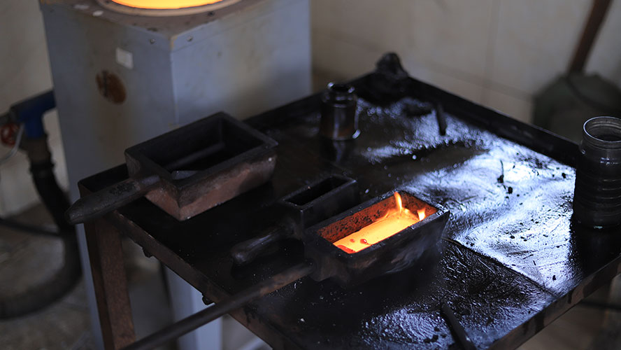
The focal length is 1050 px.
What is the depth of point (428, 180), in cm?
132.3
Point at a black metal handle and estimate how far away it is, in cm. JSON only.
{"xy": [109, 199], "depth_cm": 120.8}
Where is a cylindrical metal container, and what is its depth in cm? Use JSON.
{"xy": [339, 113], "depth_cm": 139.2}
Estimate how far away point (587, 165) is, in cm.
120.6
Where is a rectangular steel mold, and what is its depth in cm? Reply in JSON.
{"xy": [203, 164], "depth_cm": 133.4}
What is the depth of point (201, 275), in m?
1.164
